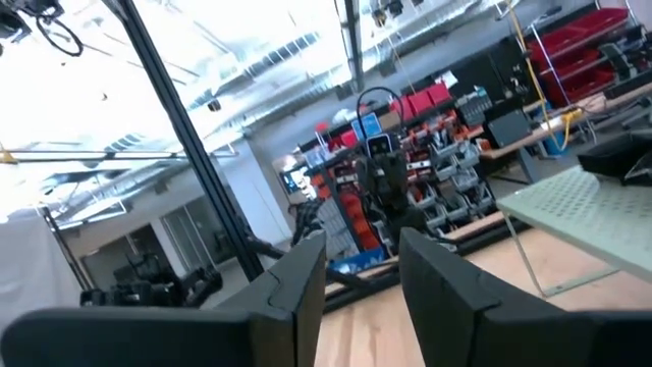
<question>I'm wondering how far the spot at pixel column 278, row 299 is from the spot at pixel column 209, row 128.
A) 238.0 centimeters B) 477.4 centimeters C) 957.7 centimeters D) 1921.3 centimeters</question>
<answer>B)</answer>
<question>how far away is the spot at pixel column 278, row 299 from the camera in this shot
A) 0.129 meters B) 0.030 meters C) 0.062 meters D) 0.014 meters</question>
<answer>C)</answer>
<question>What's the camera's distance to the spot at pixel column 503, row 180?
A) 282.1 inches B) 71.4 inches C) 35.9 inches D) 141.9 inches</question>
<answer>D)</answer>
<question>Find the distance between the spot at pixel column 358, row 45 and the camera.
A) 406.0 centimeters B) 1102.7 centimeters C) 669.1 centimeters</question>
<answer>A)</answer>
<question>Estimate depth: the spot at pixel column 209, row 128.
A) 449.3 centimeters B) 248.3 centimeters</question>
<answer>A)</answer>
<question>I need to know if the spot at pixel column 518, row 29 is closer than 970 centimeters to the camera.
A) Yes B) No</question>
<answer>A)</answer>
